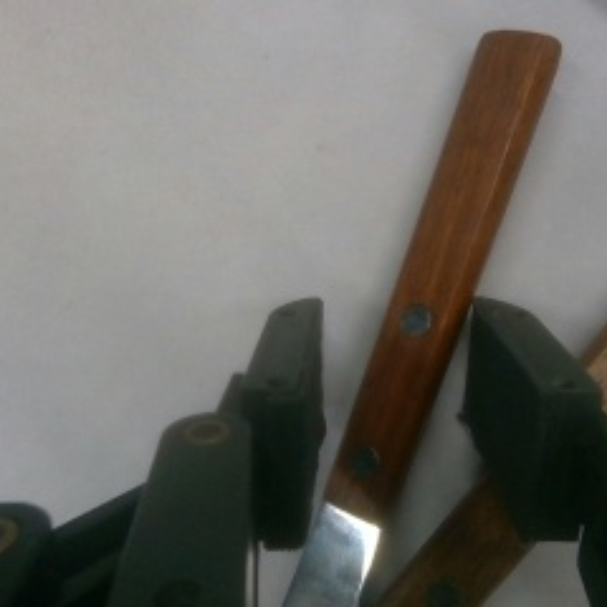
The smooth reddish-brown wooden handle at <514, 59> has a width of 0.5 in.
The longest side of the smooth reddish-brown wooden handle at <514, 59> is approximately 3.8 in.
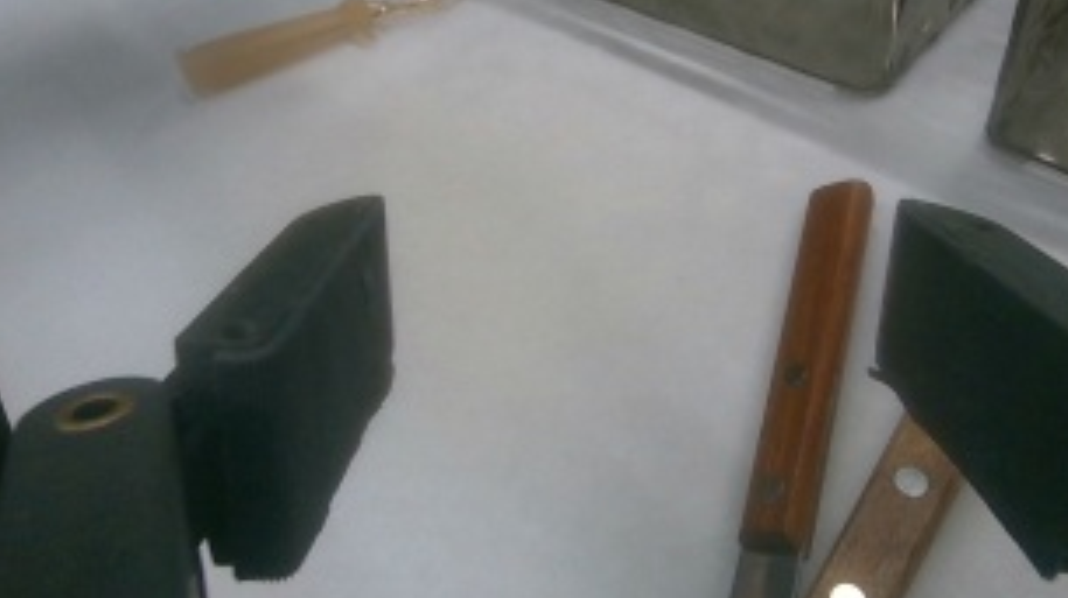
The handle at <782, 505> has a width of 0.5 in.
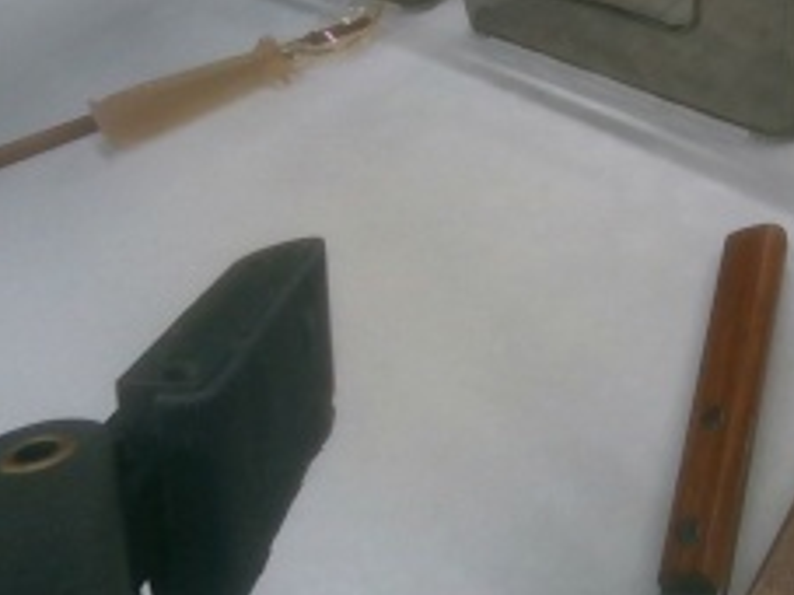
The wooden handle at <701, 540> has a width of 0.5 in.
